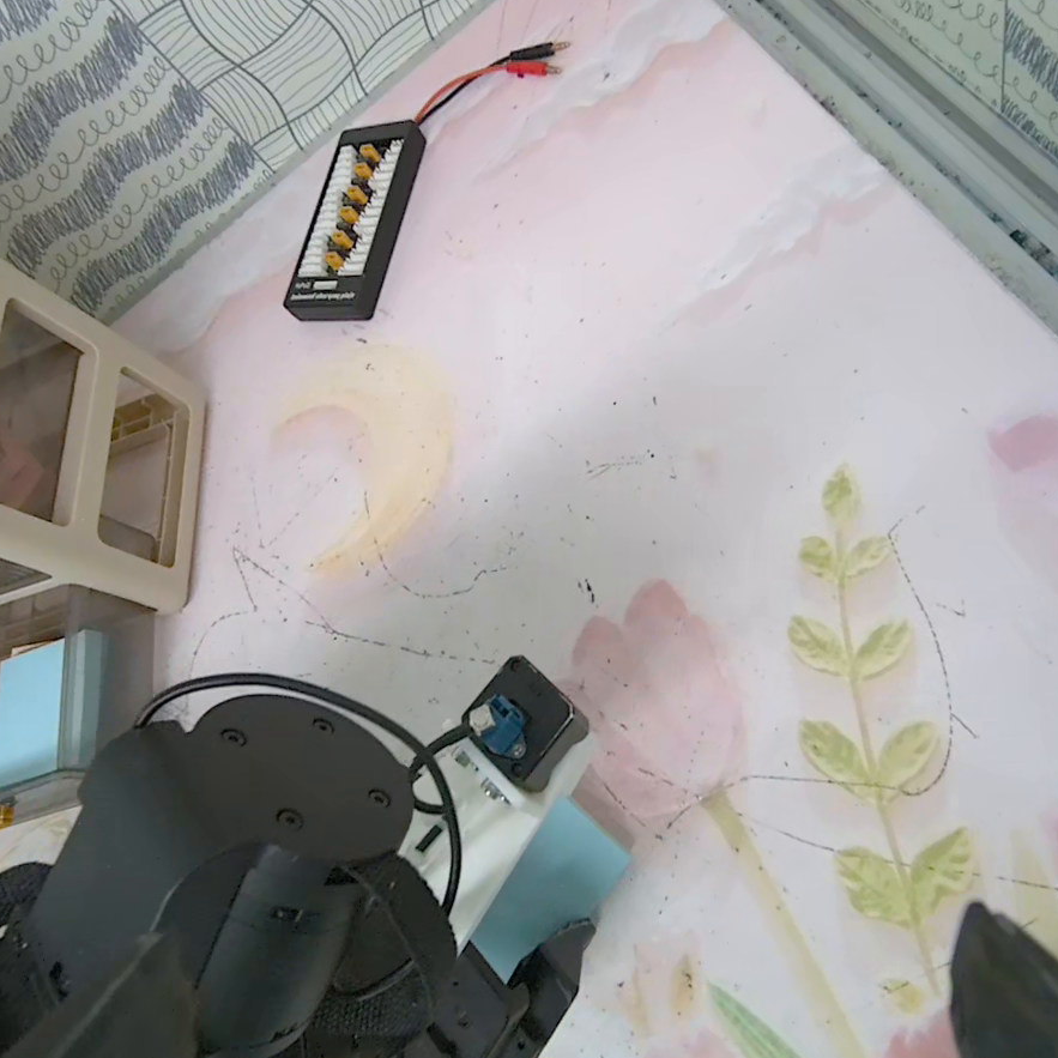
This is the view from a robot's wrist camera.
How long is the black connector board at (379, 152) at its longest point? Round it.
Answer:
15 centimetres
